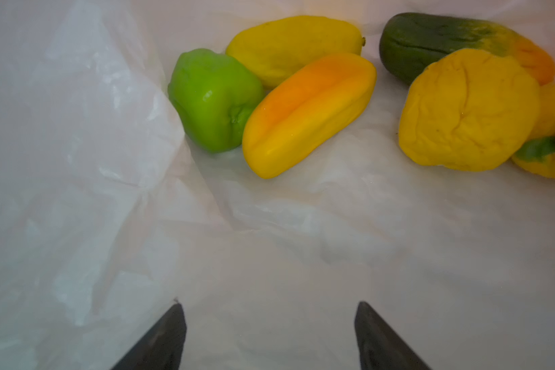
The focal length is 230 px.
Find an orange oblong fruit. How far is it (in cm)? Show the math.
Pixel: (321, 99)
Edge pixels: (244, 157), (369, 61)
Size in pixels = sqrt((369 - 244)^2 + (157 - 61)^2) = 158 px
Physical size ≈ 12.1 cm
Depth = focal length * physical size / size in pixels = 230 * 12.1 / 158 = 17.6 cm
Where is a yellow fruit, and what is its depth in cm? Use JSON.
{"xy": [469, 116], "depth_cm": 13.0}
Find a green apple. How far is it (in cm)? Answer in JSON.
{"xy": [215, 92], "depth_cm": 16.5}
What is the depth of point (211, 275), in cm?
16.5
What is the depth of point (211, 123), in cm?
17.4
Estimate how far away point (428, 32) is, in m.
0.184
